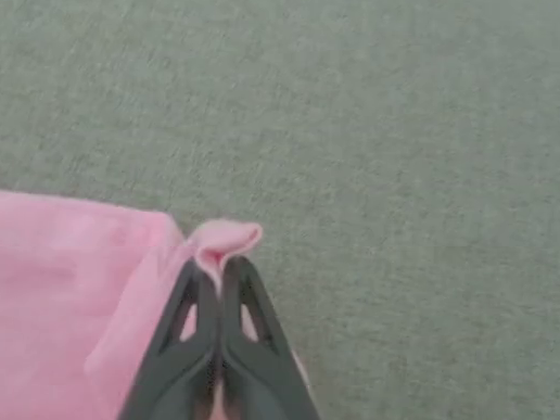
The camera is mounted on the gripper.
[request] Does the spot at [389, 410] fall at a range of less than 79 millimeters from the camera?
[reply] no
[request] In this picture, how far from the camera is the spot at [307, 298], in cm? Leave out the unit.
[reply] 17.1
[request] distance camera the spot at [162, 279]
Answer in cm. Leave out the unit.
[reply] 14.4
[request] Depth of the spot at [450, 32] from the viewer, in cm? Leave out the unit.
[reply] 25.1
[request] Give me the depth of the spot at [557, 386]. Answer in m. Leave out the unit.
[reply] 0.182
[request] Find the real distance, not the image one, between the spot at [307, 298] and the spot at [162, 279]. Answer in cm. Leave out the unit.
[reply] 4.9
